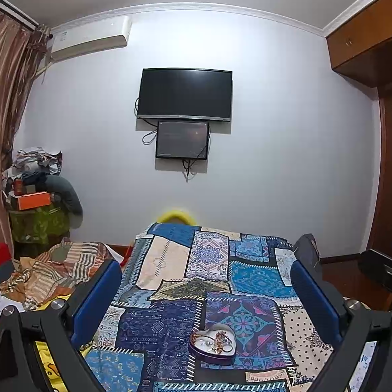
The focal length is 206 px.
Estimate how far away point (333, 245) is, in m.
1.845
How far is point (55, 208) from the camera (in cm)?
134.8
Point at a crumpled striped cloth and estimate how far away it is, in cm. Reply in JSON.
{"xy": [61, 268], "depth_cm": 84.2}
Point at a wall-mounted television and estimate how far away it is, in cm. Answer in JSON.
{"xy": [185, 94], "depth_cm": 141.8}
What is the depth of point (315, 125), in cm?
158.7
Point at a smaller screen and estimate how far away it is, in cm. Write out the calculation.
Pixel: (181, 140)
Endpoints: (156, 139), (207, 140)
Span in the image = sqrt((207 - 156)^2 + (140 - 139)^2) = 51 px
True span ≈ 38.6 cm
Distance from the camera = focal length * true span / span in the image = 206 * 38.6 / 51 = 155.9 cm
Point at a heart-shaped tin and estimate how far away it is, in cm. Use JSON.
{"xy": [212, 345], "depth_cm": 33.9}
